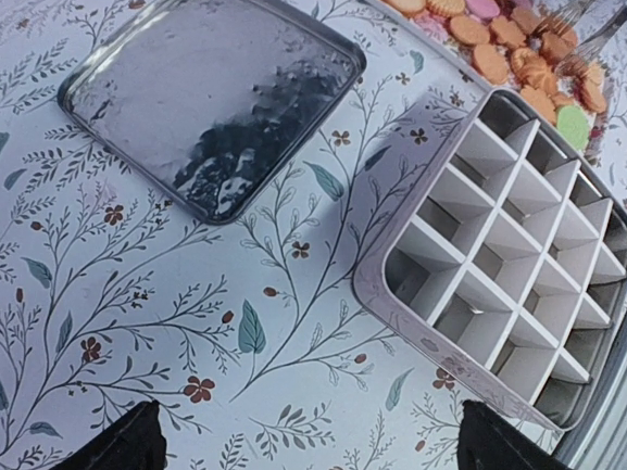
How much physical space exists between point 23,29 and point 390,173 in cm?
37.0

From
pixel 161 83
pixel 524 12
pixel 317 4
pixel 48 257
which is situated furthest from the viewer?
pixel 524 12

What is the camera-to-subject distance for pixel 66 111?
22.2 centimetres

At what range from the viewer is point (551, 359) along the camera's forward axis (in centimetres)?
19.0

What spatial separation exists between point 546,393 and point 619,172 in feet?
0.870

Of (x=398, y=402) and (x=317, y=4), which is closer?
(x=398, y=402)

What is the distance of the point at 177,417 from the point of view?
20.1 cm

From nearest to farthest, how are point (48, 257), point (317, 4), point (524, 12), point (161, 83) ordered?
1. point (48, 257)
2. point (161, 83)
3. point (317, 4)
4. point (524, 12)

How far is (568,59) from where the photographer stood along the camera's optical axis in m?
0.304

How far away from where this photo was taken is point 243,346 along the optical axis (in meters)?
0.218

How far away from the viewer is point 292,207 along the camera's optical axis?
0.795 feet

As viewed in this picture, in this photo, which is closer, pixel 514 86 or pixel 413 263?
pixel 413 263

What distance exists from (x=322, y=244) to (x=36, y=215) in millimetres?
206

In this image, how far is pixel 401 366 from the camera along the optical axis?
0.229 meters

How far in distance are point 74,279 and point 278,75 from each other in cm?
20.6

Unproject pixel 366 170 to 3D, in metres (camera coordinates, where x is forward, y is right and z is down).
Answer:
(0.257, 0.037, -0.045)

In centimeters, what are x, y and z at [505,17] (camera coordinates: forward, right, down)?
(31.9, 21.0, -23.7)

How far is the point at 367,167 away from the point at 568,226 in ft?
0.525

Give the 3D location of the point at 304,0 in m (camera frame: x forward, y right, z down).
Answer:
(0.289, -0.007, -0.212)

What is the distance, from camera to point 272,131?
250mm

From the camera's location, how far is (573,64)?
1.008 ft

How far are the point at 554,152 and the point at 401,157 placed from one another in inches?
4.91

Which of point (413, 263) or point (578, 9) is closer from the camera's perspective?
point (413, 263)
